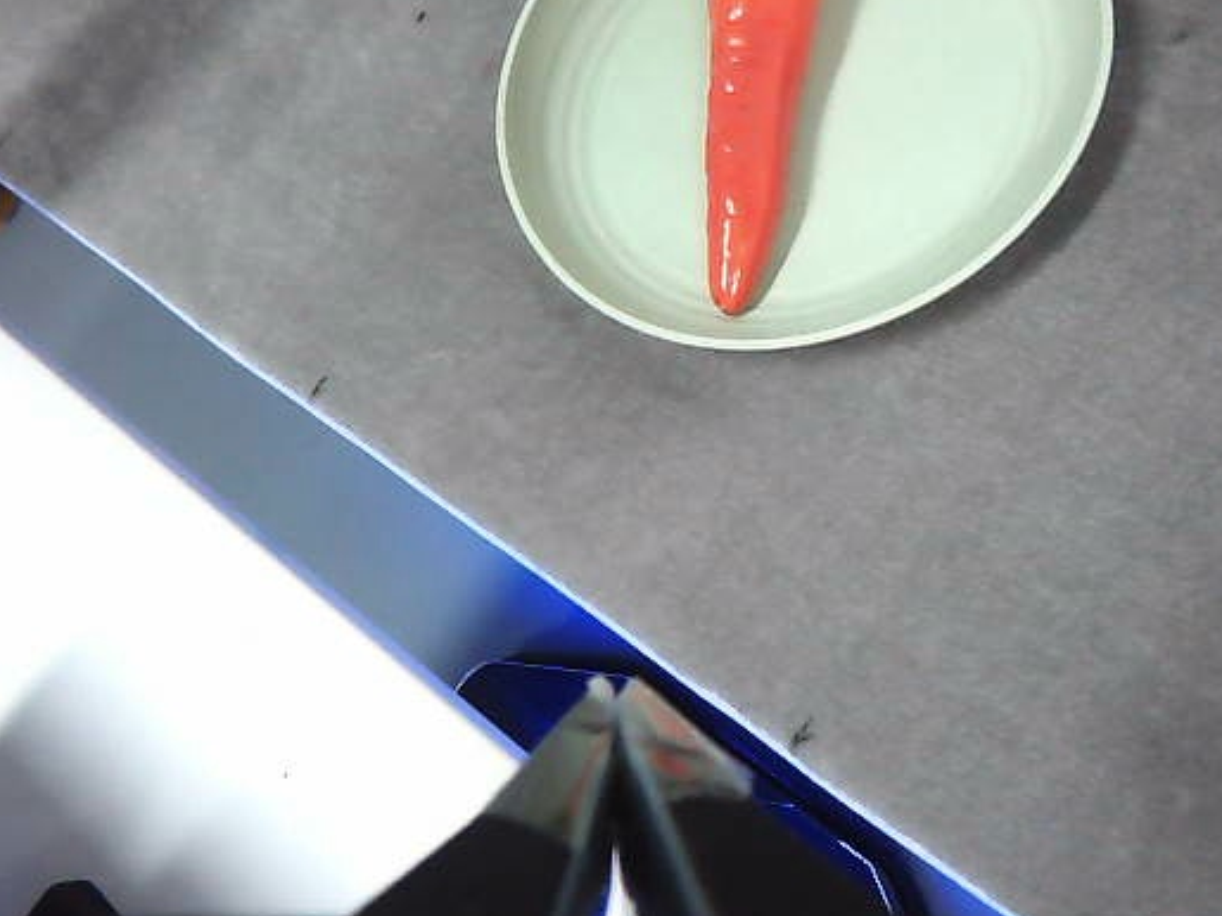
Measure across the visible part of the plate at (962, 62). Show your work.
Physical span ≈ 19.2 cm
Edges: (497, 145), (1083, 145)
Apparent span = 1083 - 497 = 586 px
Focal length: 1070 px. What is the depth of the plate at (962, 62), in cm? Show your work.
Distance from the camera = focal length * physical span / apparent span = 1070 * 19.2 / 586 = 35.1 cm
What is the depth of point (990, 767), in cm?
30.3
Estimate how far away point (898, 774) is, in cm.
31.0
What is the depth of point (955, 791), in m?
0.305
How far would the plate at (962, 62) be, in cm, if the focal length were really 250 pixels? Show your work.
Distance from the camera = focal length * physical span / apparent span = 250 * 19.2 / 586 = 8.2 cm
